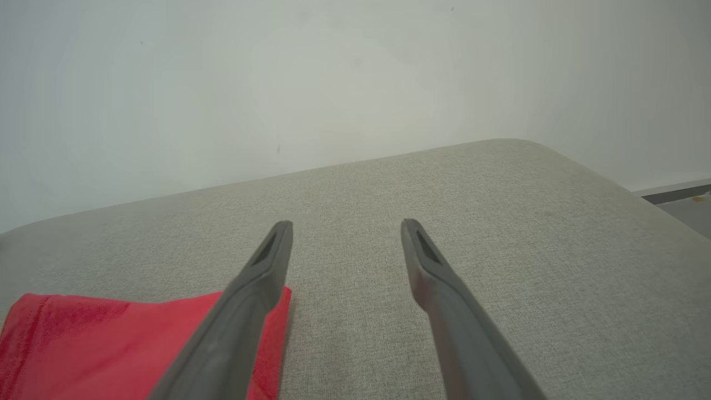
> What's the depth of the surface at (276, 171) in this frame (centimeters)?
61.6
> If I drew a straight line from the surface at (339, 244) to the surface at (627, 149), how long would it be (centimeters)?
78.7
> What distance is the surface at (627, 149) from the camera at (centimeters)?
62.9
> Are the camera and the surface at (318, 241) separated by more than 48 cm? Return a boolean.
False
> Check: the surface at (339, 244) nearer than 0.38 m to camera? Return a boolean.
True
